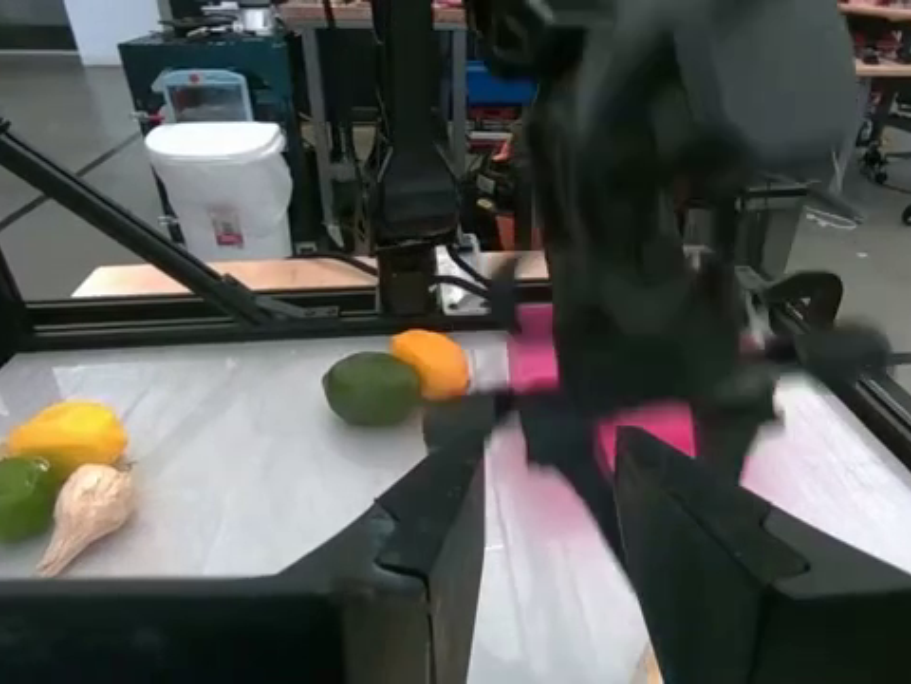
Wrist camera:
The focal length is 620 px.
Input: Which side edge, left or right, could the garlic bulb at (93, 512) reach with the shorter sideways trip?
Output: Left
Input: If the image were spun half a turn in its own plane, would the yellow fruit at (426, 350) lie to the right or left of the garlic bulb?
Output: Left
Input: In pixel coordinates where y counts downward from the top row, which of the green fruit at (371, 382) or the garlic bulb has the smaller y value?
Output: The green fruit
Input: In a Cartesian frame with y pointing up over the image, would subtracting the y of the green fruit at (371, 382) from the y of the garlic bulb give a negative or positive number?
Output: Negative
